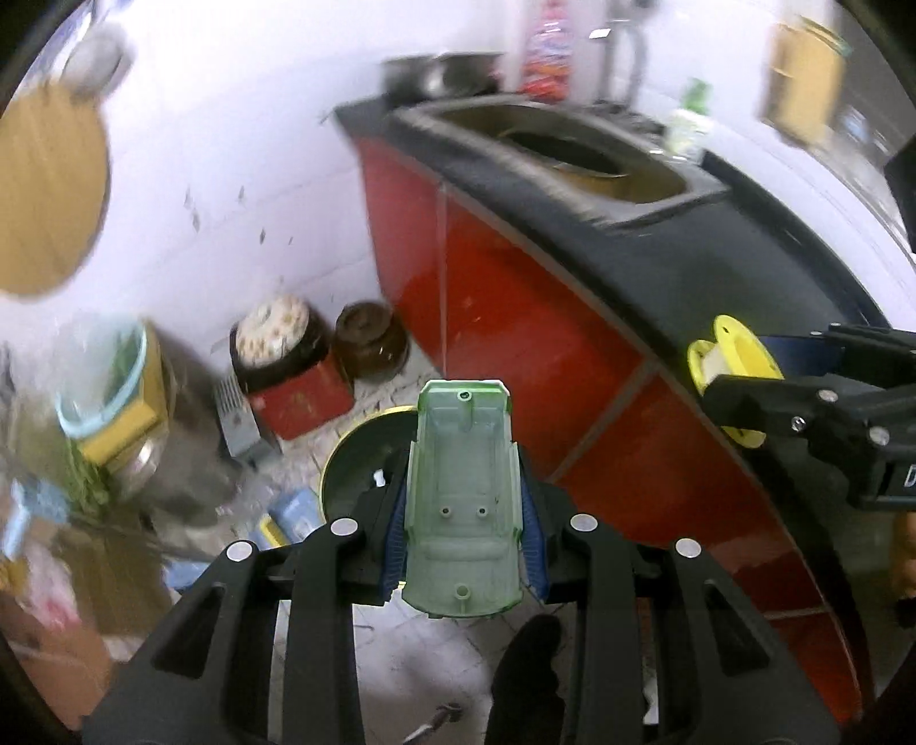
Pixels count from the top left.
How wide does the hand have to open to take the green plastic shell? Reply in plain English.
I'd say 3.3 centimeters.
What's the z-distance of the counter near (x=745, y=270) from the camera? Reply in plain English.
It's about 30.4 centimeters away.
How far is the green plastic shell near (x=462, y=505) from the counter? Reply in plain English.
Roughly 42.6 centimeters in a straight line.
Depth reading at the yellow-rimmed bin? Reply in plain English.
The camera is 50.3 centimeters from the yellow-rimmed bin.
